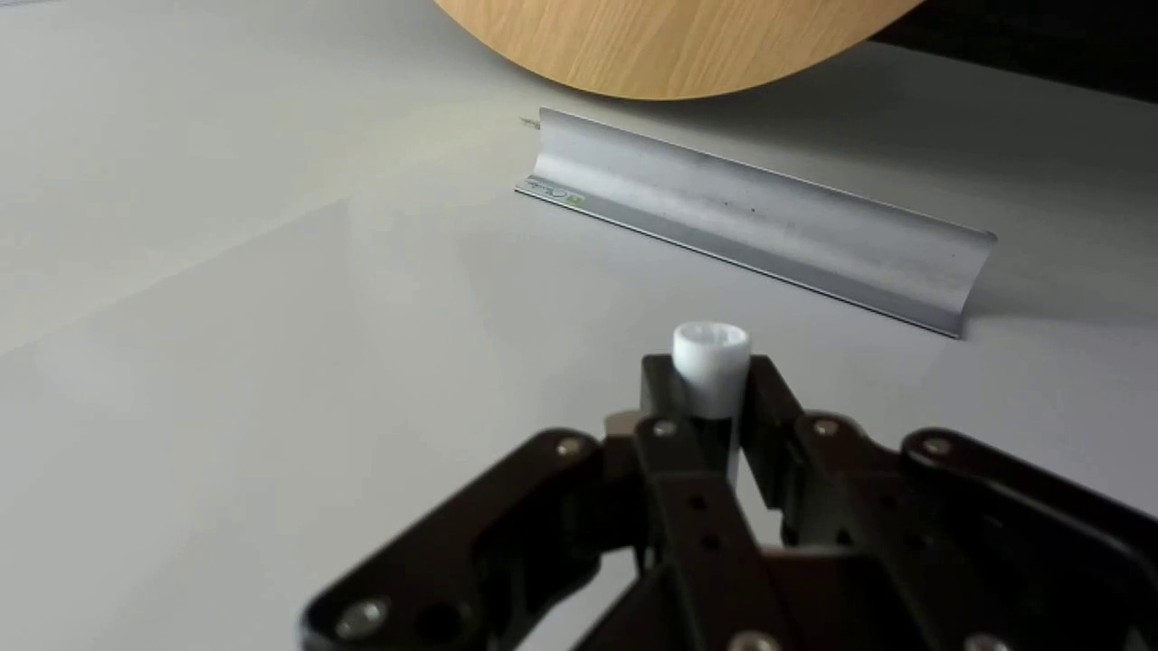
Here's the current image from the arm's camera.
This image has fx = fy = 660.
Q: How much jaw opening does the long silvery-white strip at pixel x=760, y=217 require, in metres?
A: 0.06 metres
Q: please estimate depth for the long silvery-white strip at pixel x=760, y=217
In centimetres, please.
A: 45 centimetres
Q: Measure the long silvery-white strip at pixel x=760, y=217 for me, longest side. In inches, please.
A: 12 inches
